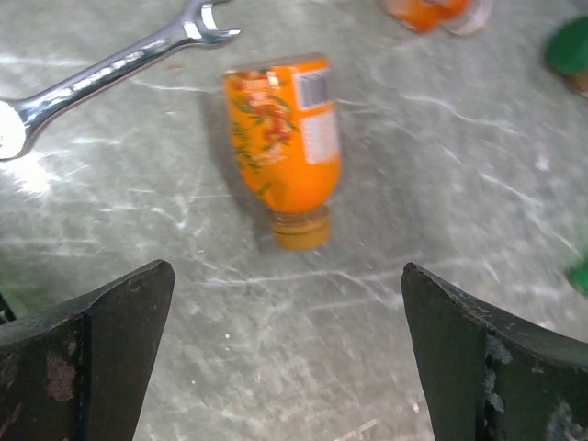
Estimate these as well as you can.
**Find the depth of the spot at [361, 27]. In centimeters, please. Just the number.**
27.8

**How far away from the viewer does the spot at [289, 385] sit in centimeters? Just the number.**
33.2

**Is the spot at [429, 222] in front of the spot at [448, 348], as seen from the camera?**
no

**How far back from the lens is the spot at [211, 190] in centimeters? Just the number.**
27.4

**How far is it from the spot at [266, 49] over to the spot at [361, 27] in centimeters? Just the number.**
7.1

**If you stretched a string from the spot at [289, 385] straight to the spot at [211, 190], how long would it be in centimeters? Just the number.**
17.7

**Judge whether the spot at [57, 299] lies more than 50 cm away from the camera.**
no

